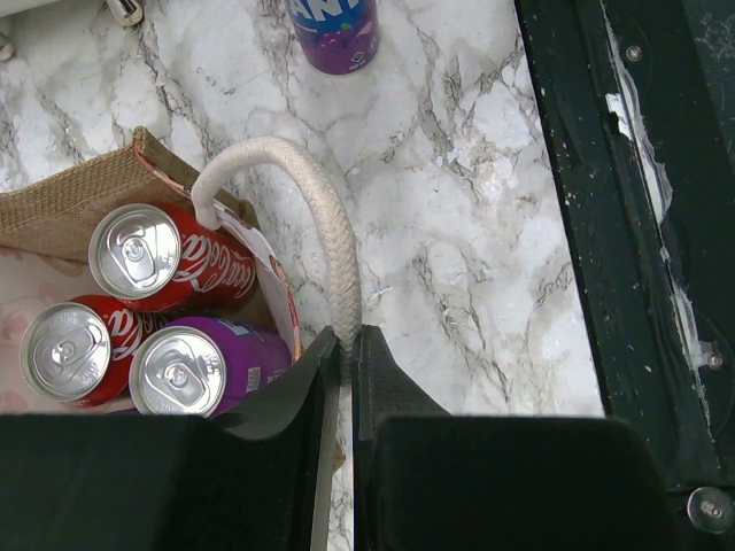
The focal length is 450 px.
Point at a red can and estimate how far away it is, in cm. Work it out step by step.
Position in the image: (80, 344)
Opposite edges: (68, 403), (107, 296)
Size in the image = √((107 - 68)² + (403 - 296)²) = 114 px
Real size ≈ 6.1 cm
Distance from the camera = focal length × real size / size in the image = 450 × 6.1 / 114 = 24.1 cm
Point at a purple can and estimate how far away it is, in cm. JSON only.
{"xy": [338, 35], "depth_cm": 32.1}
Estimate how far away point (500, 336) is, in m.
0.335
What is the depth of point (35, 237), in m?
0.259
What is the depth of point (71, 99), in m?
0.396
